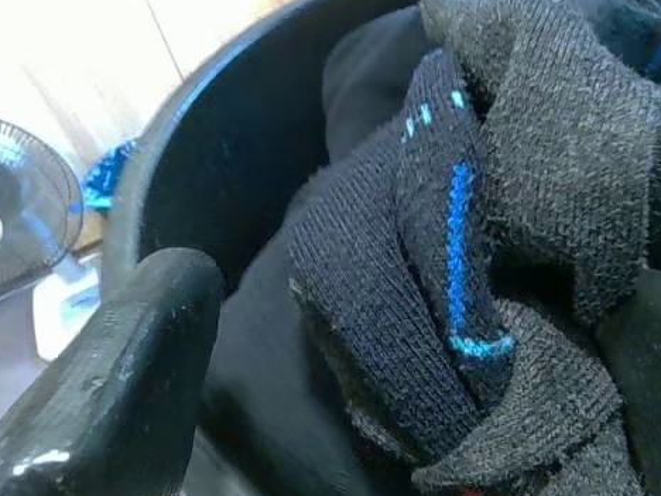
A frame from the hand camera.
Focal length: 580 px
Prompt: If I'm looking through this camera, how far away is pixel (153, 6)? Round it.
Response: about 40 inches

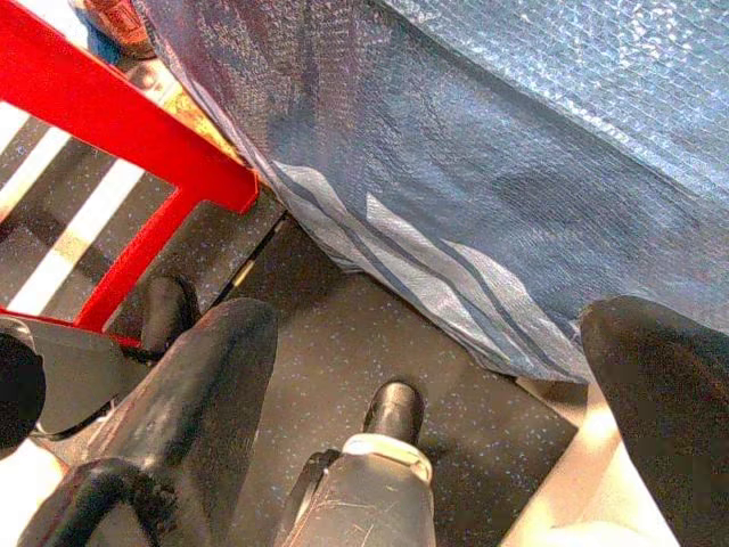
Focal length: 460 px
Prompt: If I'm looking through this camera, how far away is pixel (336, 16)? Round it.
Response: about 6 inches

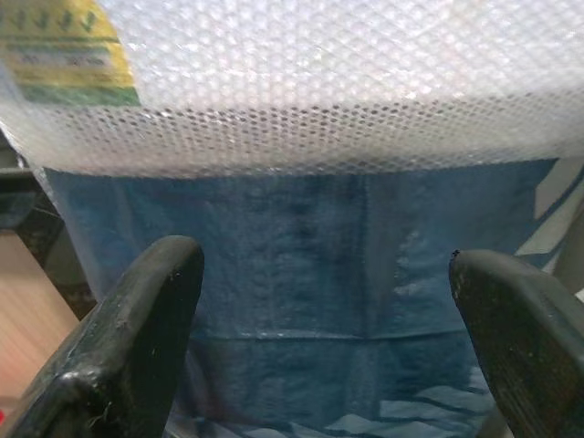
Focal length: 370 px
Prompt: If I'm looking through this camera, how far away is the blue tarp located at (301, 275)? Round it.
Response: about 15 inches

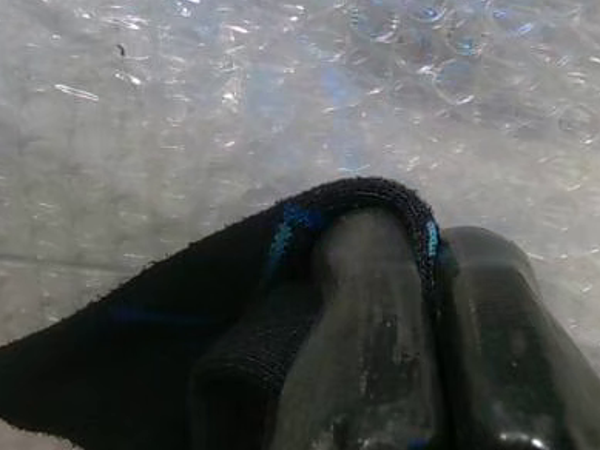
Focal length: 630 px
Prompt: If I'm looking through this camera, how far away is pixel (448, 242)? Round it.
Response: about 4 inches

